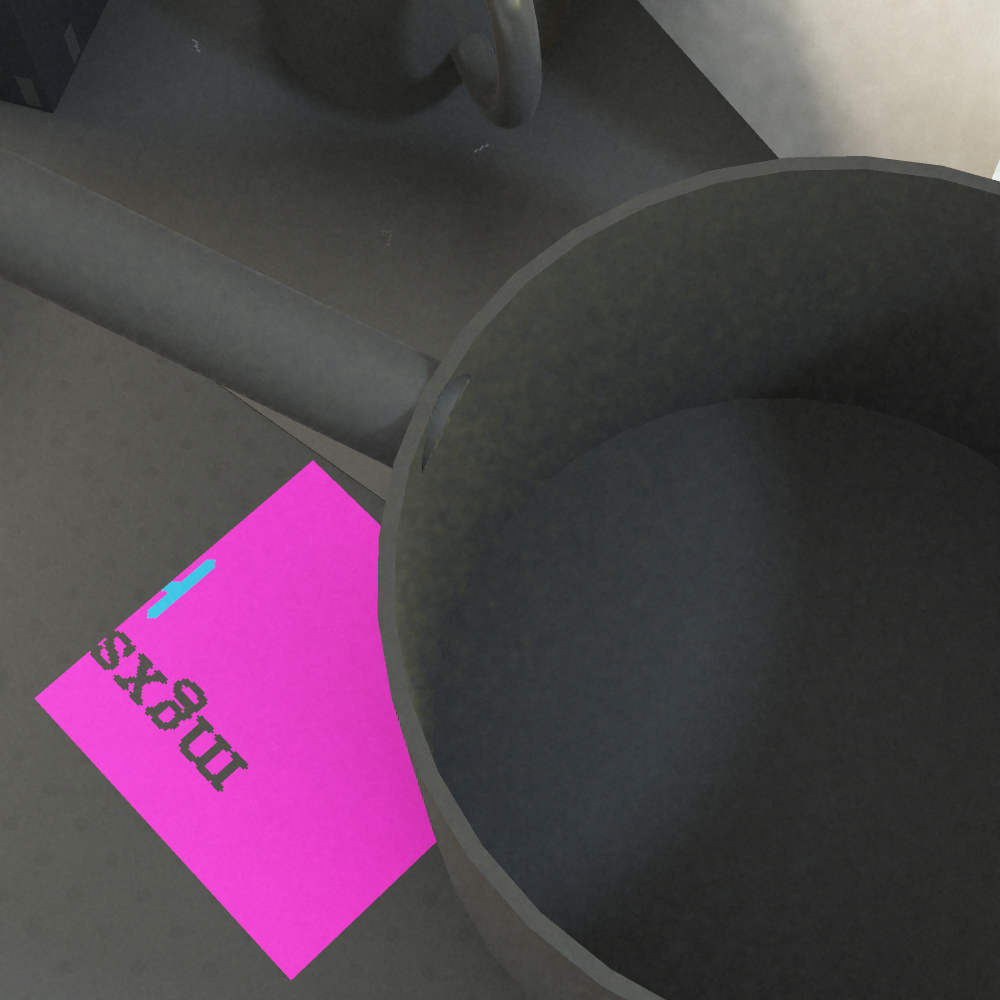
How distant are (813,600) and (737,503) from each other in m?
0.029

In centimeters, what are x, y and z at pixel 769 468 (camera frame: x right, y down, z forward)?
(6.2, -0.7, 42.6)

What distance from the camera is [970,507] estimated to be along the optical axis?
16.58 inches

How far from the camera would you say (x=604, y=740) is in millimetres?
400

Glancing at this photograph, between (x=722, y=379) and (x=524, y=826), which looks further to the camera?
(x=722, y=379)

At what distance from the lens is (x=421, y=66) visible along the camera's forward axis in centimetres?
45.3

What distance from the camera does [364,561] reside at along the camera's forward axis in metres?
0.423

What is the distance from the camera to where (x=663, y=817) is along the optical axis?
39.3cm

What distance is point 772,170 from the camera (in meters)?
0.351

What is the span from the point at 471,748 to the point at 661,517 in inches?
2.73

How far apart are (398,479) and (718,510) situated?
0.386 feet

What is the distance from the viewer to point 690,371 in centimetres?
41.6

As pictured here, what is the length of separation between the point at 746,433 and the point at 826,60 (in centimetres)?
8.7

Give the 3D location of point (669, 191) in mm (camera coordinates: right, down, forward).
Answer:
(32, -59, 349)

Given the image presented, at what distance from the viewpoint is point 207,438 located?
43.6 centimetres

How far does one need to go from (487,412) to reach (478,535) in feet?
0.152

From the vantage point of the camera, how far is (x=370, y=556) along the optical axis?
423mm

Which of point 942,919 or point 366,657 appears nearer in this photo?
point 942,919

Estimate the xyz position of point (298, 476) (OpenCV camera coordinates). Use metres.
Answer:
(-0.047, -0.006, 0.432)

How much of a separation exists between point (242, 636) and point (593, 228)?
13.1 cm
